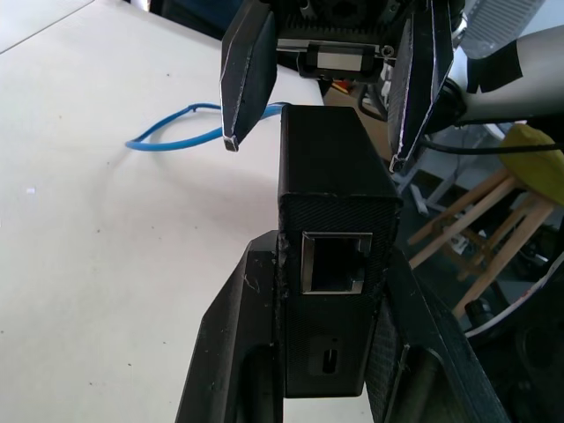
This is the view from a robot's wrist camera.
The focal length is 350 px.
Is it more than 49 centimeters from the camera to the spot at [134, 282]?
Answer: No
Distance from camera to the spot at [175, 106]: does it exceed 20 centimeters?
Answer: Yes
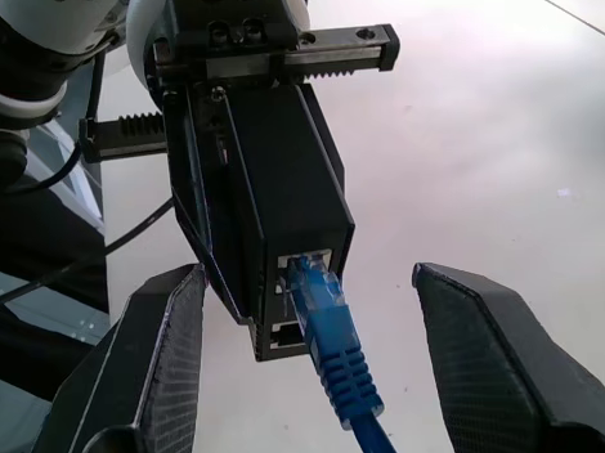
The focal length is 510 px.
Is it more than 50 centimeters from the camera to the spot at [462, 138]?
Answer: No
Distance from camera to the spot at [346, 232]: does it exceed 20 centimeters?
Answer: No
